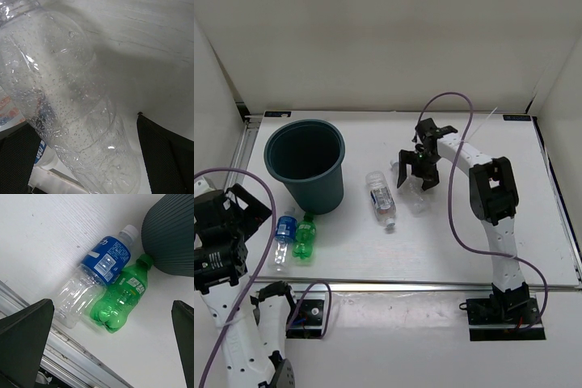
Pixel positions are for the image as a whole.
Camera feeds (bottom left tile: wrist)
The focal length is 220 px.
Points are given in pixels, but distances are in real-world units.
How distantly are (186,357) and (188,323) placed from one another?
0.020 meters

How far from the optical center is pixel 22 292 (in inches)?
15.04

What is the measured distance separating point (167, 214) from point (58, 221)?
19.1 cm

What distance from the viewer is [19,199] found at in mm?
371

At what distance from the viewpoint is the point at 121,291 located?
36.5 centimetres

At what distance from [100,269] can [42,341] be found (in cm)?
22.3

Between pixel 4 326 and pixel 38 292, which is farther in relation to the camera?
pixel 38 292

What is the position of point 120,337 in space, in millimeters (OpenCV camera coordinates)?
(47, 92, 427)

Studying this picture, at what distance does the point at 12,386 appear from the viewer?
0.336 ft

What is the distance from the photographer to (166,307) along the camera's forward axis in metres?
0.446

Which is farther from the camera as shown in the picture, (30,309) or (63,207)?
(63,207)

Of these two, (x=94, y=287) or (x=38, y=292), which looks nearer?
(x=94, y=287)

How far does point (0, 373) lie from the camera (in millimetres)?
92

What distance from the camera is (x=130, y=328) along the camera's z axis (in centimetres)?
43.1

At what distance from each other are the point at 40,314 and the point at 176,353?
40.4cm

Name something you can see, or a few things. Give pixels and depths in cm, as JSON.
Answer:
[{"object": "blue-labelled bottle", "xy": [98, 276], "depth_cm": 35.0}, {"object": "green bottle", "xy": [122, 296], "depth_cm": 36.4}]

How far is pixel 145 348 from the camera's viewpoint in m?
0.440

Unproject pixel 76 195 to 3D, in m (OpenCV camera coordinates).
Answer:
(-0.037, -0.176, 0.392)
